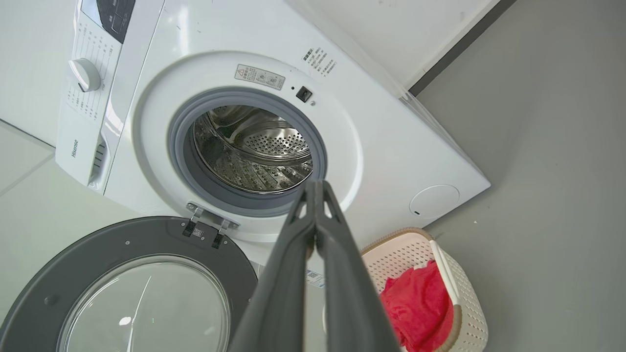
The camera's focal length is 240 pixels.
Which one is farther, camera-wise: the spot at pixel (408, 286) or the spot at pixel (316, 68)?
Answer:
The spot at pixel (408, 286)
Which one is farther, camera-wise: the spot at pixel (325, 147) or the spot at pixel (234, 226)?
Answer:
The spot at pixel (234, 226)
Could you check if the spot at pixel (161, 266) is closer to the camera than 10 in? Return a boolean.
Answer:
False
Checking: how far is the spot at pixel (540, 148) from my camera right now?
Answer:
20.3 in
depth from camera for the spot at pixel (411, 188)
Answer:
21.3 in
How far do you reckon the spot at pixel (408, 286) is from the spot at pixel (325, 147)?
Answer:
13.7 in
